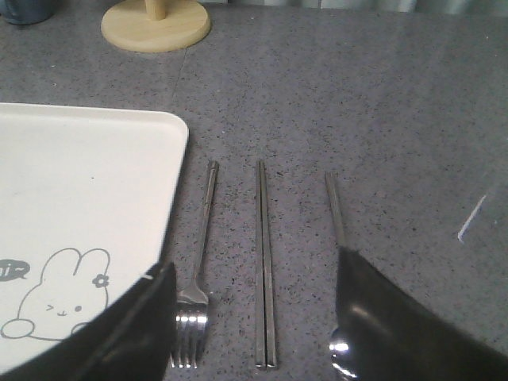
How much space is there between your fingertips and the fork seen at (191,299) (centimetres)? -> approximately 18.2 centimetres
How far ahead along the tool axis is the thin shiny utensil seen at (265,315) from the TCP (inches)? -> approximately 5.1 inches
